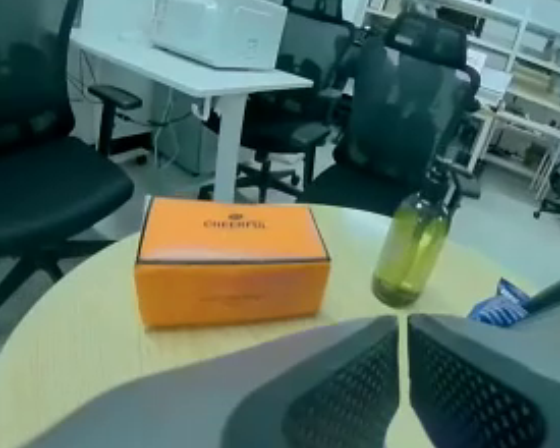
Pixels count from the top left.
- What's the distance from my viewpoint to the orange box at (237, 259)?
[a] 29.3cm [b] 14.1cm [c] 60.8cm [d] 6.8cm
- a
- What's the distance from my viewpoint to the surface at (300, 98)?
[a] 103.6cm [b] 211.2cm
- b
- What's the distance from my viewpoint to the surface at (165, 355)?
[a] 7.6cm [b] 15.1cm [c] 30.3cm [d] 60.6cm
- c
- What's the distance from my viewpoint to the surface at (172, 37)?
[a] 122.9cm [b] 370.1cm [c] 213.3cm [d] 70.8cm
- a
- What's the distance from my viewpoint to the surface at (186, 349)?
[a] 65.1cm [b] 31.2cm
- b
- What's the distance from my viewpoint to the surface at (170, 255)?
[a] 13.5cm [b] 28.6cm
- b
